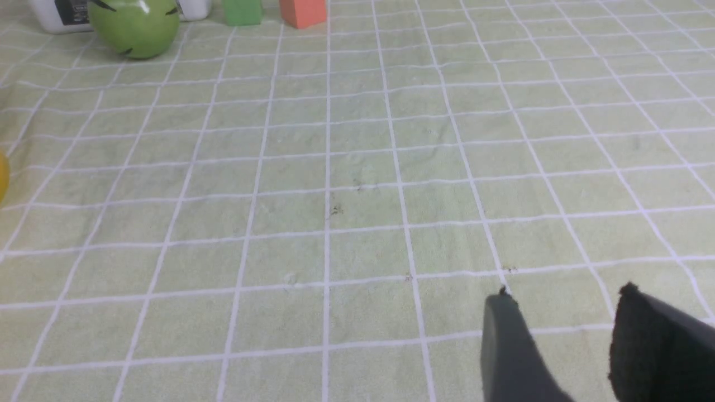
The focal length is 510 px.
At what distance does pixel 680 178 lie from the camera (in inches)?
12.60

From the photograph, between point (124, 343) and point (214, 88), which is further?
point (214, 88)

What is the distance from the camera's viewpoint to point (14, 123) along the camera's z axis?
0.405 m

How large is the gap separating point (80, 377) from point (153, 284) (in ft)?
0.190

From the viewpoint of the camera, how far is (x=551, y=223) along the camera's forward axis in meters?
0.298

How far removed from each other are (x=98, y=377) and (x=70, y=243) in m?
0.100

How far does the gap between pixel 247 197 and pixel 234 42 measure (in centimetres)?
23.1

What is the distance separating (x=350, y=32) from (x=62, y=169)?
0.932 feet

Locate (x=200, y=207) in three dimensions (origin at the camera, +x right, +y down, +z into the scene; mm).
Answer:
(-101, 2, 325)

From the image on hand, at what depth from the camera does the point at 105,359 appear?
248 millimetres

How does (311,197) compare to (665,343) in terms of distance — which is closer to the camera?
(665,343)

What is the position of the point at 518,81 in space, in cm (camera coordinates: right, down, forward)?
(13.1, -10.1, 41.4)

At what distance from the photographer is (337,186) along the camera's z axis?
13.09 inches

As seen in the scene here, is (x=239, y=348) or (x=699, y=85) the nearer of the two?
(x=239, y=348)

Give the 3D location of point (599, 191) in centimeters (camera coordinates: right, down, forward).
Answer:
(15.0, -0.9, 31.6)

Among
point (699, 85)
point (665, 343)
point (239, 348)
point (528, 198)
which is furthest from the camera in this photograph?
point (699, 85)

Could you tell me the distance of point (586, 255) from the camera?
280 millimetres

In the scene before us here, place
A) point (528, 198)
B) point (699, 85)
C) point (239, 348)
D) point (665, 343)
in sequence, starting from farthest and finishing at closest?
point (699, 85), point (528, 198), point (239, 348), point (665, 343)

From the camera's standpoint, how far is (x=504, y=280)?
0.271 metres

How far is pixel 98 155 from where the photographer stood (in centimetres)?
36.9

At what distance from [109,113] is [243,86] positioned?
0.357 feet

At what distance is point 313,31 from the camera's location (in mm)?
505

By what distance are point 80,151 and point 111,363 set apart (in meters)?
0.192
